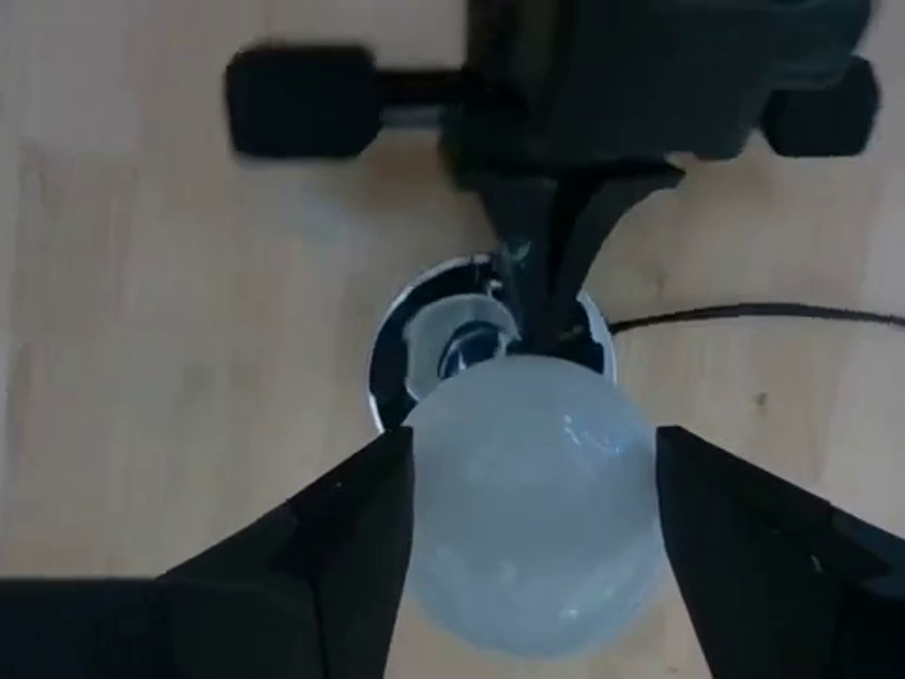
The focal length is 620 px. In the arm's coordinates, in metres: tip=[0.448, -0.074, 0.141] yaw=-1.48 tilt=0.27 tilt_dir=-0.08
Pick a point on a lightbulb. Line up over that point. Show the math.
Lightbulb: pixel (536, 566)
Going straight down, the gripper lands at: (530, 446)
Gap right in the image ≈ 0.001 m
Gap up in the image ≈ -0.021 m
Image right, in the arm's axes = (cos(yaw), sin(yaw)) = (cos(-1.48), sin(-1.48)) = (0.091, -0.996)
Image up, in the arm's axes = (-sin(yaw), cos(yaw)) = (0.996, 0.091)
Move = gap right × image right + gap up × image up = 0.001 × (0.091, -0.996) + (-0.021) × (0.996, 0.091) = (-0.021, -0.003) m
Goal = tip + move = (0.448, -0.074) + (-0.021, -0.003) = (0.427, -0.077) m
Distance to move = √((-0.021)² + (-0.003)²) = 0.021 m
Already lined up (within 0.02 m)? 0.021 ≥ 0.02, so no
